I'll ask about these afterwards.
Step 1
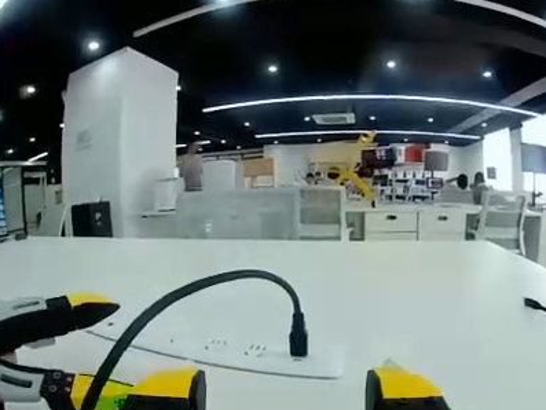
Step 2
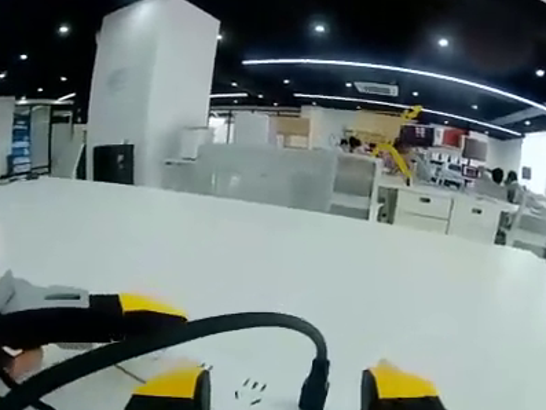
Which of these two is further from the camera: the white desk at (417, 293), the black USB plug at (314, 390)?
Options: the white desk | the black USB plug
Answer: the white desk
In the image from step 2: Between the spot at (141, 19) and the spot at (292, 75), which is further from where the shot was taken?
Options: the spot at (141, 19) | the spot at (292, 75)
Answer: the spot at (292, 75)
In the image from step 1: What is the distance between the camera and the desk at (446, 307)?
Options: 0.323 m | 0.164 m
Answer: 0.323 m
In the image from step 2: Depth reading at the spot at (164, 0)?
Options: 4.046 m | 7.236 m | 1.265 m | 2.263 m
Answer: 2.263 m
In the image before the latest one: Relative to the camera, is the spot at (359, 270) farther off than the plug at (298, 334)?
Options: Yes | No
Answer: Yes
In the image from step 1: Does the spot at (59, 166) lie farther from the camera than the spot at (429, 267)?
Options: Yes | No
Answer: Yes
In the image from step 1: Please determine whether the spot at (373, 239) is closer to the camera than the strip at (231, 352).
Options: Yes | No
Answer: No
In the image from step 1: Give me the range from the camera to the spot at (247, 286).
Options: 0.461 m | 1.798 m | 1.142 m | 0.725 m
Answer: 0.461 m
